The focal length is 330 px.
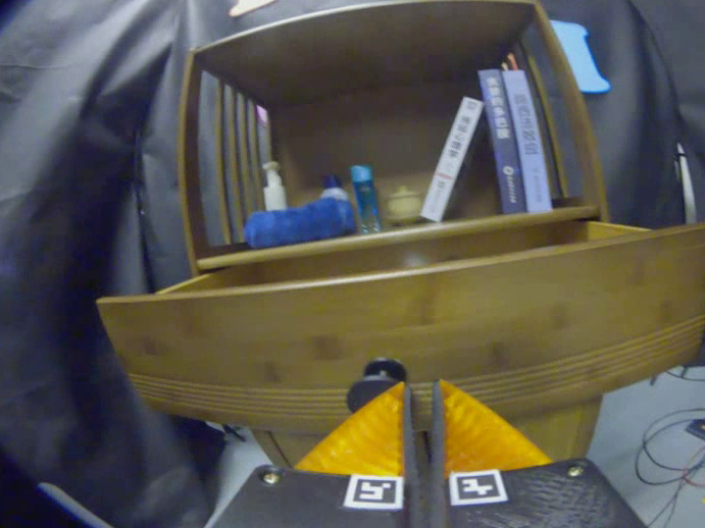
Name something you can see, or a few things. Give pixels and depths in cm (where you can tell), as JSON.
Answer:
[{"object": "countertop", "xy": [411, 232], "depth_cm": 37.6}, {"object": "drawer", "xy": [411, 324]}]

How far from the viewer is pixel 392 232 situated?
38.3cm

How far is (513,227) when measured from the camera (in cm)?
36.9

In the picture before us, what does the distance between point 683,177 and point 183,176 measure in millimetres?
1280

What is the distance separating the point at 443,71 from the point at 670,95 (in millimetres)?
819

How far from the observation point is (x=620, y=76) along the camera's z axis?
0.596 meters

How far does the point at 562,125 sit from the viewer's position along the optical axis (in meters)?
0.623

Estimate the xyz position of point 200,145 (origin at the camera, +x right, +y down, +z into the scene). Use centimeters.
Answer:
(-42.8, -35.5, 78.8)

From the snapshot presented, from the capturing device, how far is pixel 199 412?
0.210m

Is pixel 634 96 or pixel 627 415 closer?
pixel 634 96

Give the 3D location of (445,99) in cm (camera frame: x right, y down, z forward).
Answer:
(19.9, -44.3, 67.1)

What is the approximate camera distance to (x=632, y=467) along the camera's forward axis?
45.5cm

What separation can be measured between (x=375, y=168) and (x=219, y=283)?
1.547 ft

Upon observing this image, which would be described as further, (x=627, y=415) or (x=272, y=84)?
(x=627, y=415)

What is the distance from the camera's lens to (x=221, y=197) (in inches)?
20.65

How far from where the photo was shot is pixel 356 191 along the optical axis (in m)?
0.659

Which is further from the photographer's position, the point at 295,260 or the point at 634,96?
the point at 634,96

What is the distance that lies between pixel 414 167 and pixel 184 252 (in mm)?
615
